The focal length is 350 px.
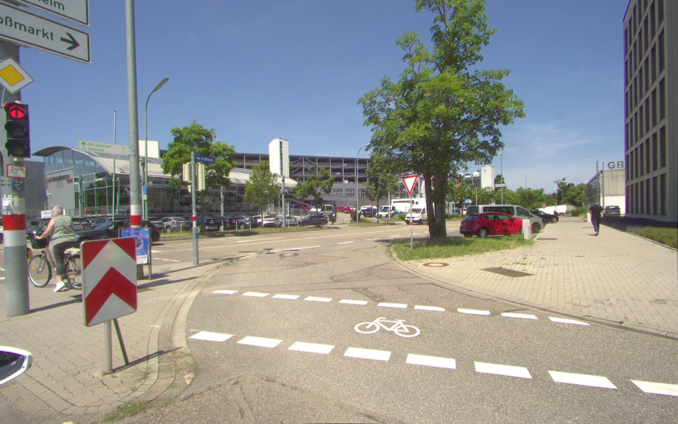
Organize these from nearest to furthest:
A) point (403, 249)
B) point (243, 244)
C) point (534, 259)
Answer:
point (534, 259) → point (403, 249) → point (243, 244)

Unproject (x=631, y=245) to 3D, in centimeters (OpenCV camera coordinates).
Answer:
(1137, 102, 1349)

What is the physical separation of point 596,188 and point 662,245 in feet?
212

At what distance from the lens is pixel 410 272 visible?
9.69 m

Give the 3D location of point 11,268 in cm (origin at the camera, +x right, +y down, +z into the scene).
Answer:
(-1021, 148, 1079)

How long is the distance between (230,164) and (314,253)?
13.6m

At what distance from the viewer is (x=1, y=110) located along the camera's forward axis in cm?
557

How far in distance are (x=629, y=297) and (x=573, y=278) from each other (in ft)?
5.51

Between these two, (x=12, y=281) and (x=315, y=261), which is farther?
(x=315, y=261)

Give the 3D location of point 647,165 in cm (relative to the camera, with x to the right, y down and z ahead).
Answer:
(2841, -469, 3193)

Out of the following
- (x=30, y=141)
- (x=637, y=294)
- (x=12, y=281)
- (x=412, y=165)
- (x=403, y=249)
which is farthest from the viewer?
(x=412, y=165)

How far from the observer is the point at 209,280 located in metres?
8.63

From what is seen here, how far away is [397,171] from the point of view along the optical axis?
637 inches

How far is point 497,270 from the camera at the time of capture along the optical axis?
30.6 ft

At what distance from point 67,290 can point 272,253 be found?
7.38 metres

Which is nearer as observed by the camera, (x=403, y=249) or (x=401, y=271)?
(x=401, y=271)

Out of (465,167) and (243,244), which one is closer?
(465,167)

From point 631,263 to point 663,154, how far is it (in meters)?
25.8

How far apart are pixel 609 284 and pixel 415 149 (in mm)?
10276

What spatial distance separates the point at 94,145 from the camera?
8017 millimetres

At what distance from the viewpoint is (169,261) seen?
1197cm

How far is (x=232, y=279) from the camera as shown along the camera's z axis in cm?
853

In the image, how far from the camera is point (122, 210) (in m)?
44.3
